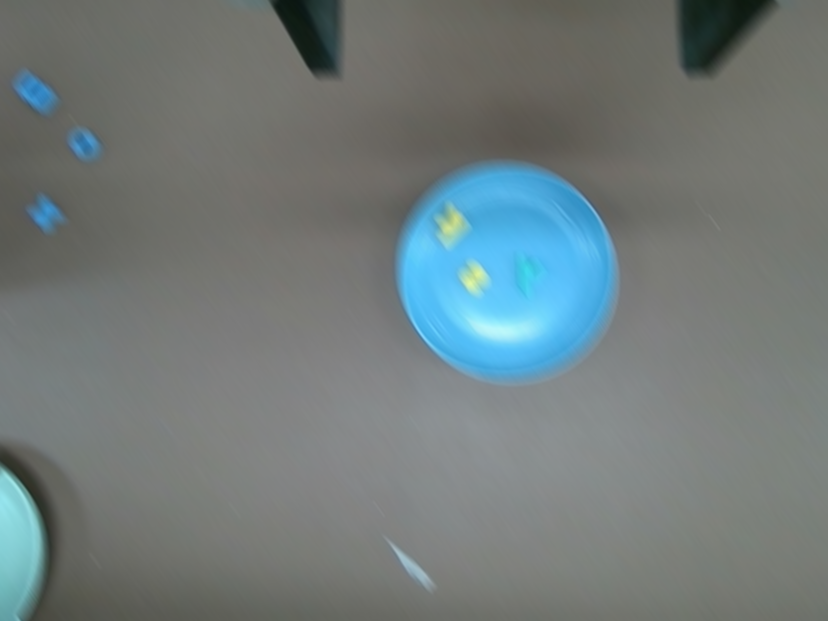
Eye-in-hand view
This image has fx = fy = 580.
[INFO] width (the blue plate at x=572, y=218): 7.9 inches.
